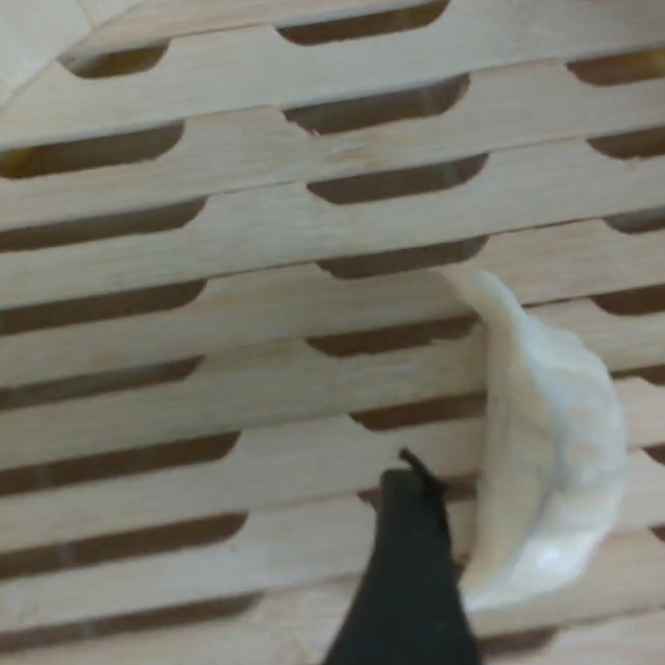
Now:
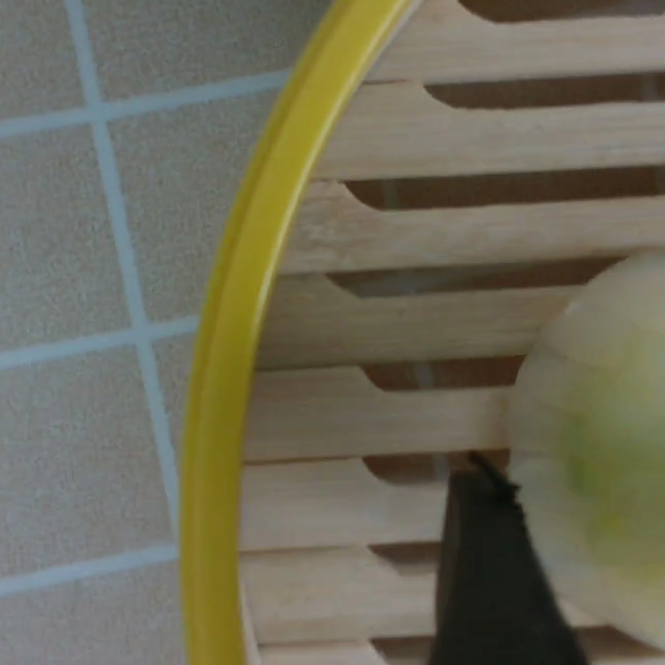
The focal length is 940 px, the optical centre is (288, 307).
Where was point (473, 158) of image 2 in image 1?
[6, 295]
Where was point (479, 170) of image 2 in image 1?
[13, 304]
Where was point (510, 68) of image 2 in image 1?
[29, 217]
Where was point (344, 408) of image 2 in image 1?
out of view
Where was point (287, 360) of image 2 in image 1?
out of view
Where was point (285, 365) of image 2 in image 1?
out of view
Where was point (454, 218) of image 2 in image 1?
out of view
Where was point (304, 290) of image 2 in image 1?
out of view
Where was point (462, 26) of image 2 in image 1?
out of view
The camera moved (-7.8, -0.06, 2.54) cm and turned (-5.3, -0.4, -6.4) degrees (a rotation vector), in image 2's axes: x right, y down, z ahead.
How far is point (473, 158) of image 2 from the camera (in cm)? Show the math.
Same point in image 1: (6, 295)
Lens distortion: small
Corrected for the turn = (6, 295) rotated by (5.3, 0.4, 6.4) degrees = (19, 177)
Shift in x = 19 − 473 = -454 px
Pixels from centre = 19 − 288 = -269 px
Depth = (focal length × move right − pixels from centre × move ahead) / shift = (940 × (-7.8) − (-269) × 2.54) / (-454) = (-7332 − (-683.26)) / (-454) = -6648.74 / (-454) = 14.6 cm
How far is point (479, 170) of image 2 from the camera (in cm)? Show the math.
Same point in image 1: (13, 304)
Lens distortion: small
Corrected for the turn = (13, 304) rotated by (5.3, 0.4, 6.4) degrees = (25, 187)
Shift in x = 25 − 479 = -454 px
Pixels from centre = 25 − 288 = -263 px
Depth = (focal length × move right − pixels from centre × move ahead) / shift = (940 × (-7.8) − (-263) × 2.54) / (-454) = (-7332 − (-668.02)) / (-454) = -6663.98 / (-454) = 14.7 cm
